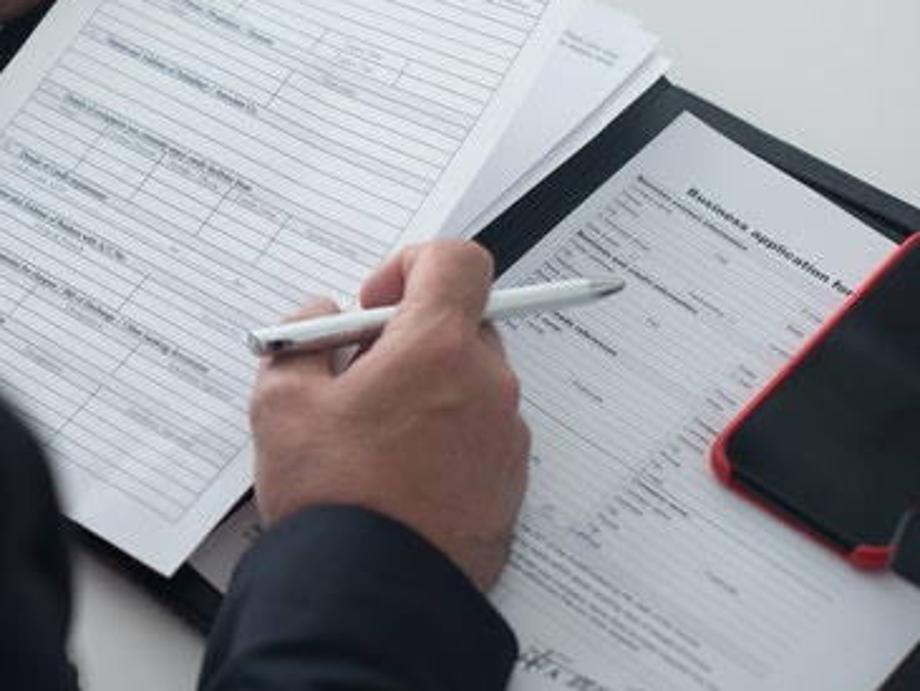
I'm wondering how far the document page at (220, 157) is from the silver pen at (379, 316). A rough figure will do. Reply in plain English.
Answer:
approx 11 centimeters
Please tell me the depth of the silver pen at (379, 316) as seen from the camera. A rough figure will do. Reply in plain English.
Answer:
Approximately 77 centimeters.
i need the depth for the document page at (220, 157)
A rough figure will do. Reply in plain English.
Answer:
About 85 centimeters from the camera.
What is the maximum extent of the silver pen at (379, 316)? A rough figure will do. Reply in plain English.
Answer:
Roughly 13 centimeters.
